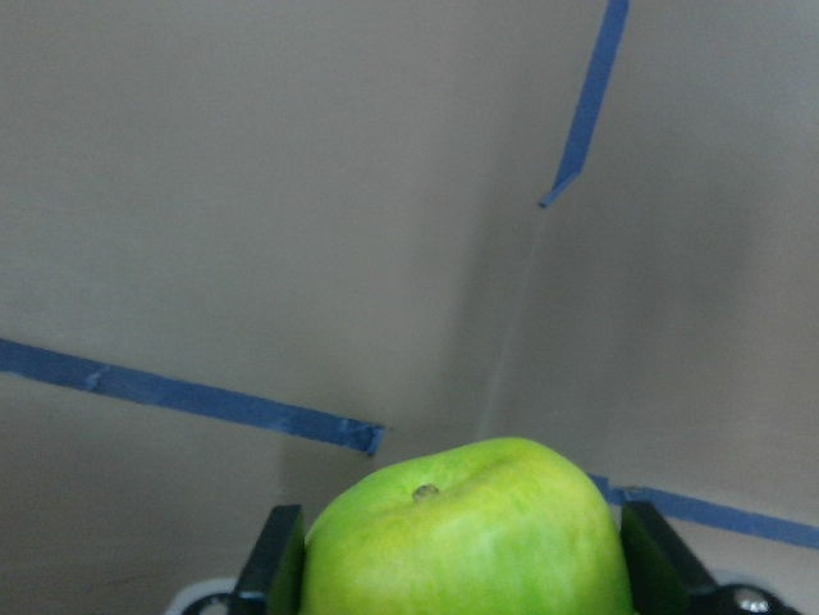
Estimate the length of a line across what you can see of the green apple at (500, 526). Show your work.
Real size ~ 7.2 cm
Edges: (312, 526), (614, 526)
Size in the image = 614 - 312 = 302 px
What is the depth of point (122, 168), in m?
0.187
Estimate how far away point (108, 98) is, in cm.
18.5
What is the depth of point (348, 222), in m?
0.205
